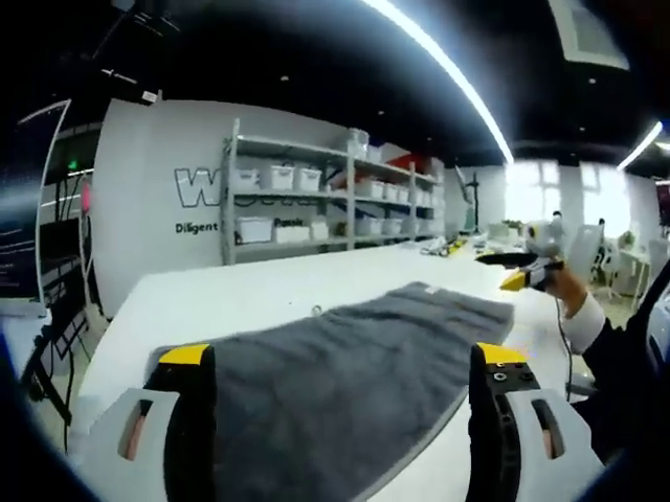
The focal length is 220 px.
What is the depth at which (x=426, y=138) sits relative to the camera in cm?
430.7

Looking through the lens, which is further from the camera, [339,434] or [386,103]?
[386,103]

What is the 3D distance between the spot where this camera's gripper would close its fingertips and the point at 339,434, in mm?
136

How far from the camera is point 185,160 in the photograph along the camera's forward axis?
7.271ft

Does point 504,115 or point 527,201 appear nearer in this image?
point 504,115

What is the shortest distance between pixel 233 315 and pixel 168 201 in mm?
2671

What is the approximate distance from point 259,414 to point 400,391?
16.7cm

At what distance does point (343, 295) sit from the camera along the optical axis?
0.615m

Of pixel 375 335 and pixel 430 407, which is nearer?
pixel 430 407

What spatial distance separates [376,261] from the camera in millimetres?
1086

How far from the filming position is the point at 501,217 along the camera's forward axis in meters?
4.740

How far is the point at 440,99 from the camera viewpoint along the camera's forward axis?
9.037 ft

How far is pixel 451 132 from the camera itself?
3843 mm

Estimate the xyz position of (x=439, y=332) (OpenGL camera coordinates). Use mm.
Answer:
(188, -152, -366)

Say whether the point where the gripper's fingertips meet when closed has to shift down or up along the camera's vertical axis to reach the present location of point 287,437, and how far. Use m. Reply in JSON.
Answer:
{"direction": "down", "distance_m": 0.132}

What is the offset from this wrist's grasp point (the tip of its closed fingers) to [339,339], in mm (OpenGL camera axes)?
(4, -103, -238)

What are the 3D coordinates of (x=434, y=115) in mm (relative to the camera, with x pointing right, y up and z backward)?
(1783, 2506, -3284)

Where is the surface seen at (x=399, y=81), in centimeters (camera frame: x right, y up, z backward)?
(87.2, 244.1, -242.1)

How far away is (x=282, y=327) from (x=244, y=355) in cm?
11.0

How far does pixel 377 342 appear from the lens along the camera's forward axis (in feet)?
1.144

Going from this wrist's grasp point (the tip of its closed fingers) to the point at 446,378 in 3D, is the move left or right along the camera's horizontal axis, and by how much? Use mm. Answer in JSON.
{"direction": "right", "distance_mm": 146}

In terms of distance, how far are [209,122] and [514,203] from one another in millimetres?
6771

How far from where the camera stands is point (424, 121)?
3.570 m

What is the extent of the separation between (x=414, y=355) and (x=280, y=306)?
0.340 meters

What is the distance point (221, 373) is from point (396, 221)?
13.638 feet

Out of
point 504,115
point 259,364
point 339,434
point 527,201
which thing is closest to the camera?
point 339,434

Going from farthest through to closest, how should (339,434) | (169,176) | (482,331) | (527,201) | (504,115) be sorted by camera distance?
(527,201)
(504,115)
(169,176)
(482,331)
(339,434)
